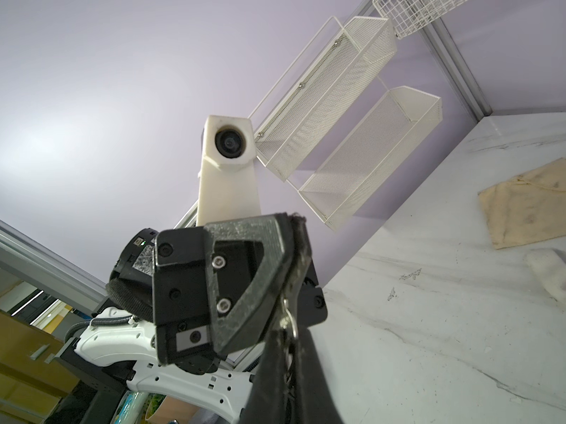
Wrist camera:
far object point (297, 52) vs point (279, 358): Point (297, 52)
far object the key at (287, 312) vs point (519, 293): Point (519, 293)
far object point (495, 194) vs point (105, 127): Point (105, 127)
